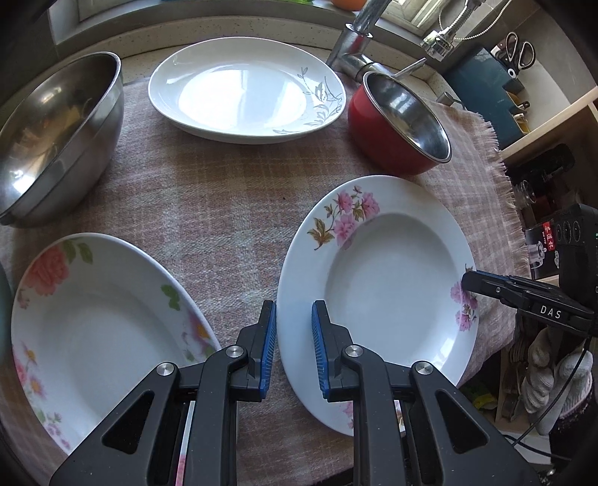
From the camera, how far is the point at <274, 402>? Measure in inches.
5.2 in.

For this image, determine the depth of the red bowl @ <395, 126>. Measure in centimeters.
14.2 cm.

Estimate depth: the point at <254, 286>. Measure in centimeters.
14.5 cm.

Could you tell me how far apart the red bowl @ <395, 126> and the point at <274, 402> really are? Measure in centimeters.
21.6 cm.

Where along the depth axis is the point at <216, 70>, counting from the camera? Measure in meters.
0.181 m.

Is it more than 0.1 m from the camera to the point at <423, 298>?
Yes.

